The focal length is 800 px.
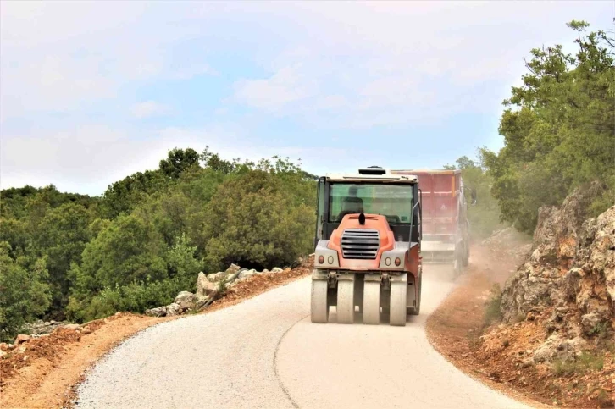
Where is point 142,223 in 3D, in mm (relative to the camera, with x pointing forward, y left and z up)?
(56688, 11670, -1320)

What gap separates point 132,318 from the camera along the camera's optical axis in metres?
21.6

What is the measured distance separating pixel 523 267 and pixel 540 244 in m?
1.04

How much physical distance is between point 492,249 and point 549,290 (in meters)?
33.1

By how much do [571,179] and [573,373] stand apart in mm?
21779

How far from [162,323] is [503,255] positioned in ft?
99.4

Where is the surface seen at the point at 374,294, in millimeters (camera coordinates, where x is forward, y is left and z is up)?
(18969, -1596, -2128)

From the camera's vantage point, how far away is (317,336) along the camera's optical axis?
692 inches

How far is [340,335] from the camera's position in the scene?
58.0 ft

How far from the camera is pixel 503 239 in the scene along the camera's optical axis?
185 ft

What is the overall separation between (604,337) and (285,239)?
119 feet

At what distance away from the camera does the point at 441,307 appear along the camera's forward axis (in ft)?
78.4

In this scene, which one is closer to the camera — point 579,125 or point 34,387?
point 34,387

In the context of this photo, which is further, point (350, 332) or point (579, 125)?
point (579, 125)

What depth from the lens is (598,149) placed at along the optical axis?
23.4 metres

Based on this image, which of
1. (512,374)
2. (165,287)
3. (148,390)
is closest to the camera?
(148,390)

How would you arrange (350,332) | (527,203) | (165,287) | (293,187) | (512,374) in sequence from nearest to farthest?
(512,374)
(350,332)
(527,203)
(165,287)
(293,187)

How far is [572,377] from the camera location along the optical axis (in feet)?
45.2

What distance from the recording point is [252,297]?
84.1ft

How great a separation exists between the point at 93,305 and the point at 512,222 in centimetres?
2729

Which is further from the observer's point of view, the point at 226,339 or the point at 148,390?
the point at 226,339

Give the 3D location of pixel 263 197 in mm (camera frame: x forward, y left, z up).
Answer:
(51375, 2855, 435)

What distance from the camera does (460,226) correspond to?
113 feet
